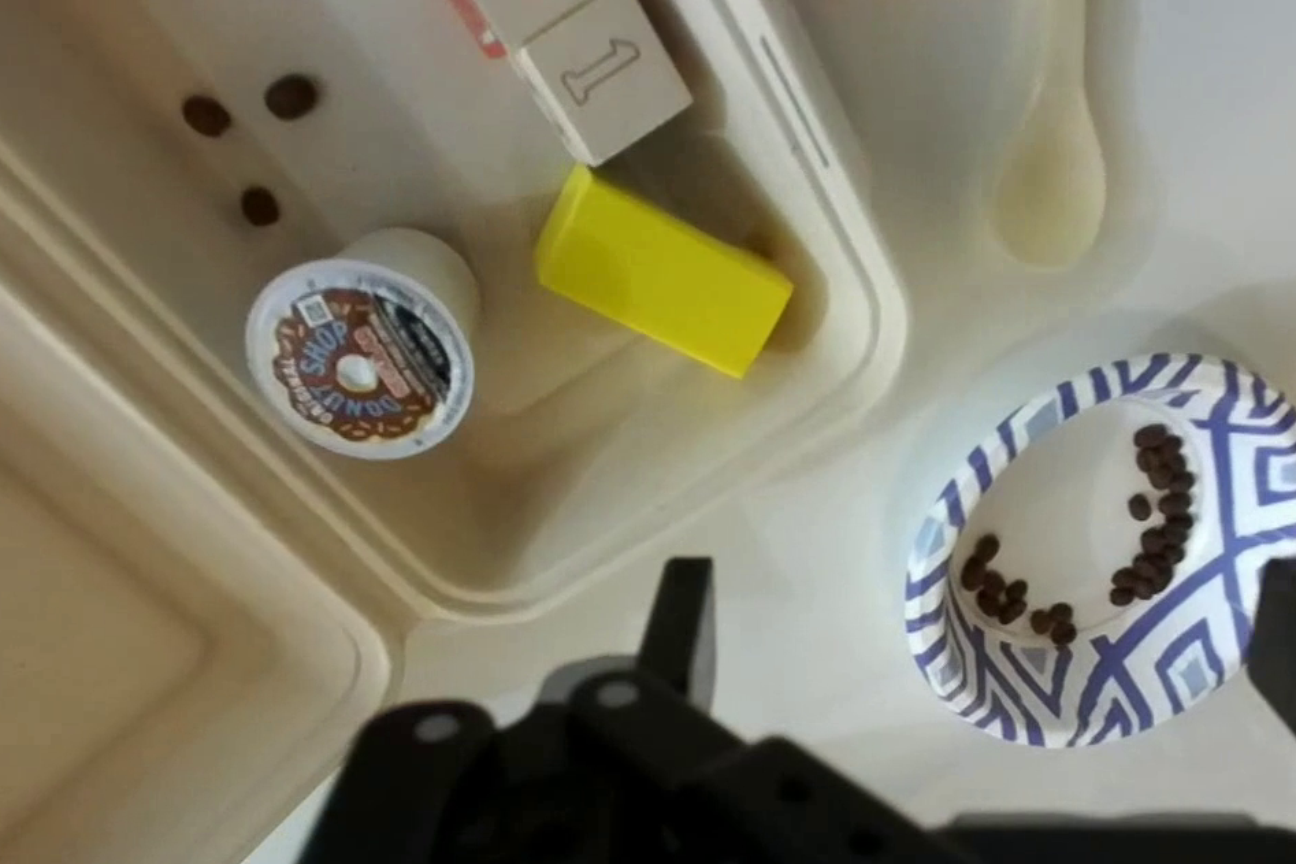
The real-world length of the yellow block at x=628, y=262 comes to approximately 64 millimetres.
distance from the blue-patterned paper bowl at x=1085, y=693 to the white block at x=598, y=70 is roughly 276 millimetres
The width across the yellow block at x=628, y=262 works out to 30 millimetres.
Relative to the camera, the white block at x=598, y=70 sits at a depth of 242 millimetres.
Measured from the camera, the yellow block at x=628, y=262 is 258 millimetres away.
